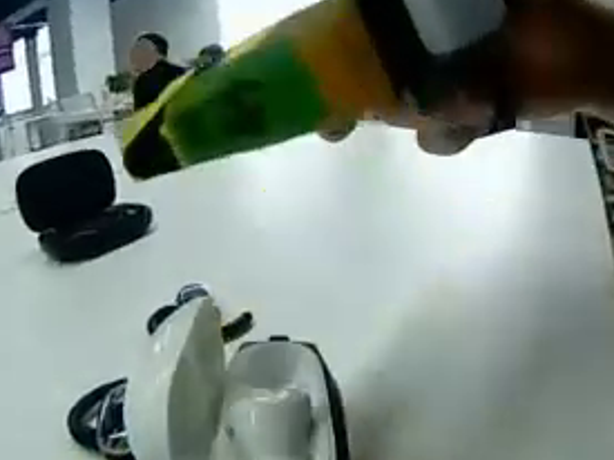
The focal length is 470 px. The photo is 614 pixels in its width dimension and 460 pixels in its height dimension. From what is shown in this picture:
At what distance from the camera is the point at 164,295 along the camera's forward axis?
246mm

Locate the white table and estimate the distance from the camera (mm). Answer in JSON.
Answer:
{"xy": [445, 295], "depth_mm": 229}

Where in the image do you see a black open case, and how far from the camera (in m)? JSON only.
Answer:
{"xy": [79, 202], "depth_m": 0.339}

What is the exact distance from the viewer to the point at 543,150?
1.944 feet

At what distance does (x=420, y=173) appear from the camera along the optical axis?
18.84 inches

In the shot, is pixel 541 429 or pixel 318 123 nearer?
pixel 318 123

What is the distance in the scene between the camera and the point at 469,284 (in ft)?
0.79

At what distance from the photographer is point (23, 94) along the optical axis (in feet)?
18.00

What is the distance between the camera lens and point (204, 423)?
0.09 metres

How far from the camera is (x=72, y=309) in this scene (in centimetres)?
23.2

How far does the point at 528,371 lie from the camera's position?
0.17 meters

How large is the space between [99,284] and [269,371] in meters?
0.19

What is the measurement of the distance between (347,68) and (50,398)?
0.537 feet

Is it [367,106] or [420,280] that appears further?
[420,280]

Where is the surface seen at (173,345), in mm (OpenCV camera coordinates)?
(-26, 22, 87)

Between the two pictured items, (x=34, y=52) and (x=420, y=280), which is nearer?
(x=420, y=280)

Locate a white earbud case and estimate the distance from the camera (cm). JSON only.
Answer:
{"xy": [280, 447], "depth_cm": 8.2}

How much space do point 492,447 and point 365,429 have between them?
0.04m

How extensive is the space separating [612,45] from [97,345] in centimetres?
27.5

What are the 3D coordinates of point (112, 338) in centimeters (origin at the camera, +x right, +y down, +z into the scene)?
(-9.1, 5.1, 20.4)
